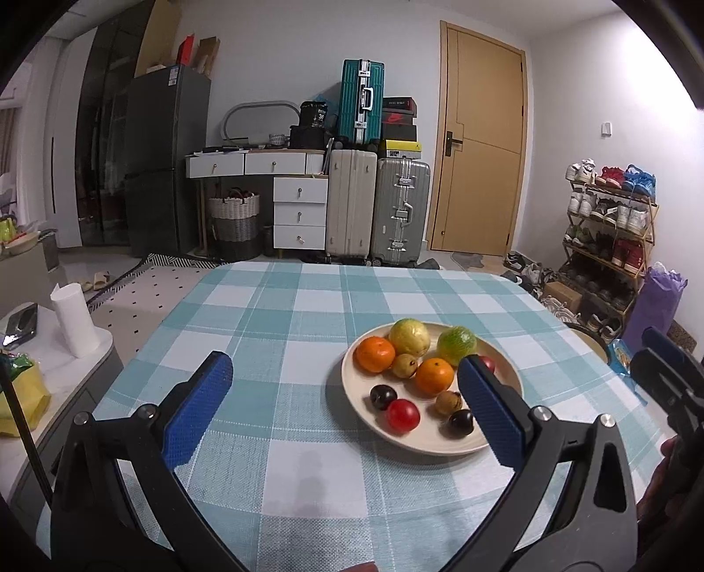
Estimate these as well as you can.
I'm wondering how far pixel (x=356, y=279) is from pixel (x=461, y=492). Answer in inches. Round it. ~18 in
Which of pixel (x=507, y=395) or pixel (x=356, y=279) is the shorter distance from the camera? pixel (x=507, y=395)
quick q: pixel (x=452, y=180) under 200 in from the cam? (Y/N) Y
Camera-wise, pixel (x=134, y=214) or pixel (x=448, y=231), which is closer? pixel (x=134, y=214)
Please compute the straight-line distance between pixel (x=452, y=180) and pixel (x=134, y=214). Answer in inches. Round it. ~115 in
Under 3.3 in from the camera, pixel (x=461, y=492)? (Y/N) N
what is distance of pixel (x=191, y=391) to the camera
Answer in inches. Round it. ~3 in
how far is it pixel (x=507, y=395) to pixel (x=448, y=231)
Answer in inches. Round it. ~104 in
